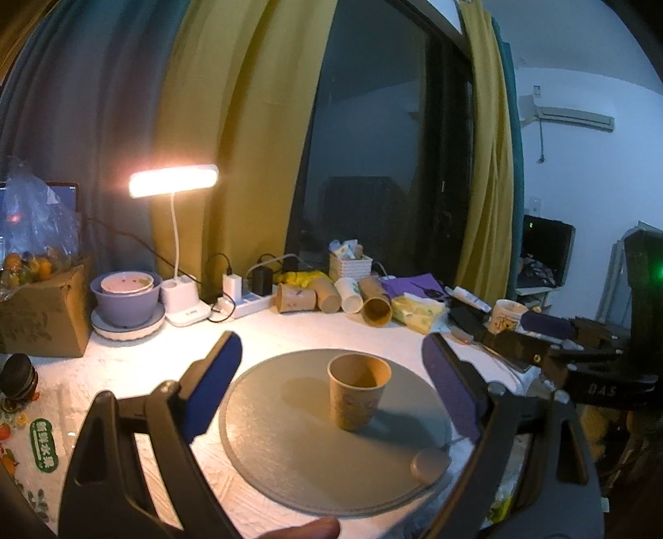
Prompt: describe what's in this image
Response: A gripper's two jaws reach toward a paper cup standing on a round grey mat, with more cups lying on their sides and a lit lamp behind it.

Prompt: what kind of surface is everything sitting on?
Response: A table with a white covering, next to a window with curtains.

Prompt: Is the round grey mat @ (290, 447) more than 57cm from where the picture was taken?
Response: no

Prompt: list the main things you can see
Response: Paper cups, a lit desk lamp, stacked bowls, a cardboard box with a plastic bag on it, a tissue holder, a power strip, curtains and a wall air conditioner.

Prompt: i need the depth for pixel (366, 64)
Response: It's 75.9cm away.

Prompt: Can you see whether pixel (176, 154) or the brown paper cup @ (358, 392) is farther from the camera?
Response: Pixel (176, 154) is farther.

